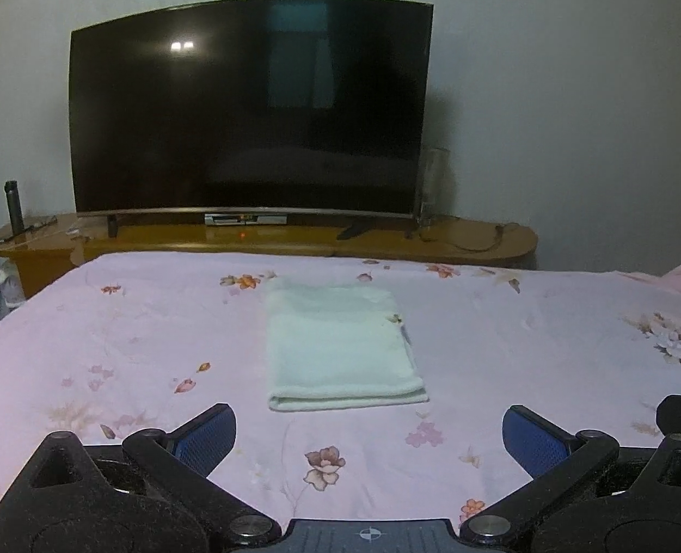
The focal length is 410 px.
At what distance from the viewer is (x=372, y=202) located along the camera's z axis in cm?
126.9

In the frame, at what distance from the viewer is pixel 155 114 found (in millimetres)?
1128

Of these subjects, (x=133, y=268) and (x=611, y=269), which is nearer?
(x=133, y=268)

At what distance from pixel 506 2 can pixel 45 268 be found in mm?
1928

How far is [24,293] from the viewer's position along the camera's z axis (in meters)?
1.25

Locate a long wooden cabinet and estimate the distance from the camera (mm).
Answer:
(273, 239), 1219 mm

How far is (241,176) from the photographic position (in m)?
1.23

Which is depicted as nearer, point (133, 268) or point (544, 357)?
point (544, 357)

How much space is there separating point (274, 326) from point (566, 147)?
1395 mm

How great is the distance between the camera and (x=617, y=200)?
1.44 metres

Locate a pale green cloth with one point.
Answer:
(341,345)

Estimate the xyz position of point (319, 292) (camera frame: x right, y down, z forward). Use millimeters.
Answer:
(-37, 27, 708)

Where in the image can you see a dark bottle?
(13, 207)

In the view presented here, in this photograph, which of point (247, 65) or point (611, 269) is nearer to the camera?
point (247, 65)

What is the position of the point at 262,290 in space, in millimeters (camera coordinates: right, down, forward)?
(-139, 24, 710)

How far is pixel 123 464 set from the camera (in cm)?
8.0

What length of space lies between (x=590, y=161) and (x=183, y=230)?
1.57 meters

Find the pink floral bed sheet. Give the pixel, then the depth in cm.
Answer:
(534, 337), 61.6 cm

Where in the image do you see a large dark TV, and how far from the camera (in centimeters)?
(254, 109), 114.3 centimeters

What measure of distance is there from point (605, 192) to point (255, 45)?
57.47 inches

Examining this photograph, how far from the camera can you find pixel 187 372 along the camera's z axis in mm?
491

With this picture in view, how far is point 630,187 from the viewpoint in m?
1.41
